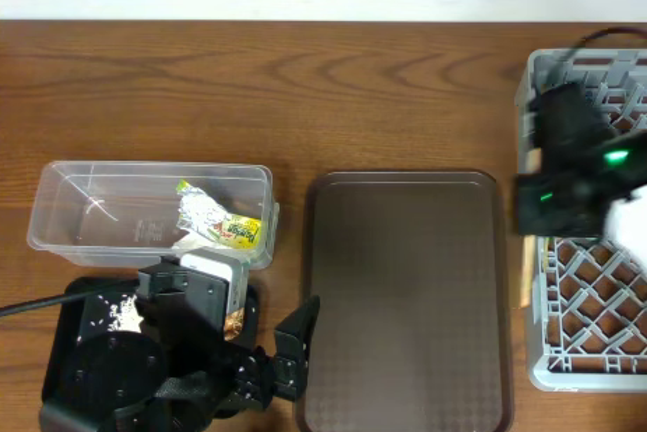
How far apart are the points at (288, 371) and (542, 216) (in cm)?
33.9
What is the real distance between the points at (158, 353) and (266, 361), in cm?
10.4
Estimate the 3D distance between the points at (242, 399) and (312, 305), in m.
0.091
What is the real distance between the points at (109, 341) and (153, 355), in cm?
2.7
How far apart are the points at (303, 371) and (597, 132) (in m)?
0.337
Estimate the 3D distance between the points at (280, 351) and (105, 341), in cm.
14.1
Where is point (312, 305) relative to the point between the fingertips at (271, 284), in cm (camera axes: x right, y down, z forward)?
4.1, 1.5, -3.7
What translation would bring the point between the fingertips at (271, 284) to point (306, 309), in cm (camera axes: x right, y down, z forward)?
3.8, 1.8, -4.6
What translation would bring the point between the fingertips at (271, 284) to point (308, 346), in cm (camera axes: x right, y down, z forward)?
3.7, 4.9, -3.4
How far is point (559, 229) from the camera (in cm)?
69.9
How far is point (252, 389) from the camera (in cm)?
48.7
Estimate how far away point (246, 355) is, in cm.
46.1
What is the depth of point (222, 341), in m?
0.468
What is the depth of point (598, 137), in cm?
58.4
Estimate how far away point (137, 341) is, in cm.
38.1
